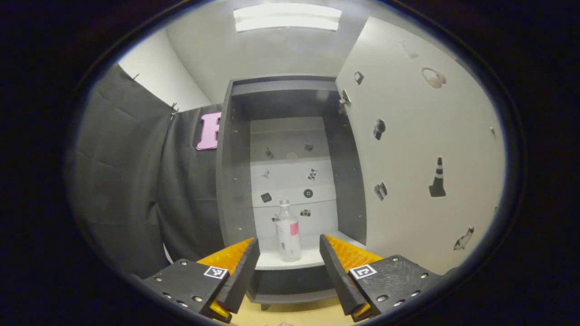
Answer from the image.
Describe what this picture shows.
A two-fingered gripper faces an open dark cabinet with a clear bottle inside, next to a pale door covered in small pictures and a black curtain with a pink letter-like shape.
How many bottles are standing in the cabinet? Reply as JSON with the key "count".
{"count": 1}
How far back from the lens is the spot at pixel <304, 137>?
27 in
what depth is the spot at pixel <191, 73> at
59 in
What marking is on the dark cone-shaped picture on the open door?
Light horizontal stripes
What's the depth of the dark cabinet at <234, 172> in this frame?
16 in
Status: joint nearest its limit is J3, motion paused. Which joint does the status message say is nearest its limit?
J3
